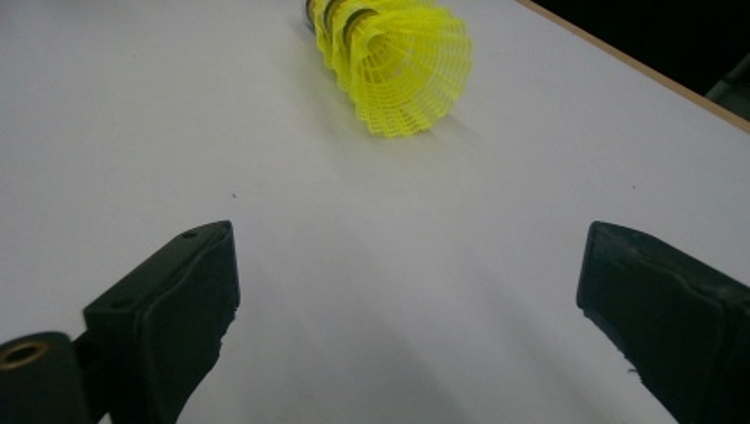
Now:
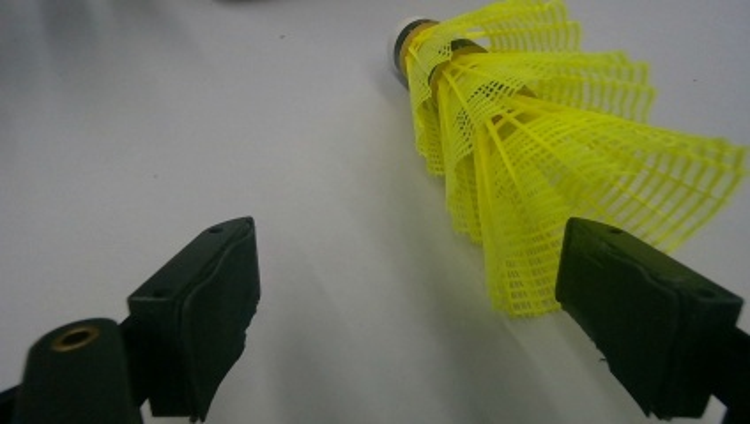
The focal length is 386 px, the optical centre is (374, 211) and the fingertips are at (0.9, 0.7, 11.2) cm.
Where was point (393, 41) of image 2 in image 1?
[304, 1]
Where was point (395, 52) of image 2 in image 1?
[307, 6]
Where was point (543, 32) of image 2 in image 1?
out of view
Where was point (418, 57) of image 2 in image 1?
[319, 2]
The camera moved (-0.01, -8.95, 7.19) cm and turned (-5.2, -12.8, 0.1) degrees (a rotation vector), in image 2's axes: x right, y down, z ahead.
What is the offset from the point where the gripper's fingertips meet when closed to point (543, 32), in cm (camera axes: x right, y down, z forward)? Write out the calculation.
Match in image 1: out of view, so can't triangulate
Estimated depth ≈ 11.9 cm
Right of the camera = (x − centre x) × depth ÷ focal length = (543 − 374) × 11.9 ÷ 386 = 5.2 cm
Down from the camera = (y − centre y) × depth ÷ focal length = (32 − 211) × 11.9 ÷ 386 = -5.5 cm
Offset = (right, down, depth) − fingertips = (5.2, -5.5, 11.9) − (0.9, 0.7, 11.2) = (4.3, -6.2, 0.7) cm
Between the fingers? no
